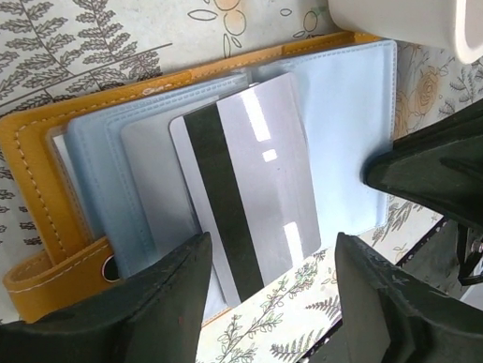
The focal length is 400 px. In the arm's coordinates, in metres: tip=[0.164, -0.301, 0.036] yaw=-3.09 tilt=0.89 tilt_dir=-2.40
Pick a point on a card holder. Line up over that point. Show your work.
Card holder: pixel (56, 278)
Where the gripper would land: (248, 231)
Error right in the image ≈ -0.069 m
Error up in the image ≈ 0.007 m (as if seen from straight overhead; perspective puts the point's pixel below the landing spot)
Image right, in the arm's axes = (cos(yaw), sin(yaw)) = (cos(-3.09), sin(-3.09)) = (-0.999, -0.052)
Image up, in the arm's axes = (-sin(yaw), cos(yaw)) = (0.052, -0.999)
Move = error right × image right + error up × image up = -0.069 × (-0.999, -0.052) + 0.007 × (0.052, -0.999) = (0.069, -0.003) m
Goal = tip + move = (0.164, -0.301) + (0.069, -0.003) = (0.233, -0.304) m
Distance to move = √(0.069² + (-0.003)²) = 0.069 m
Lined up before the move (within 0.02 m)? 0.069 ≥ 0.02, so no
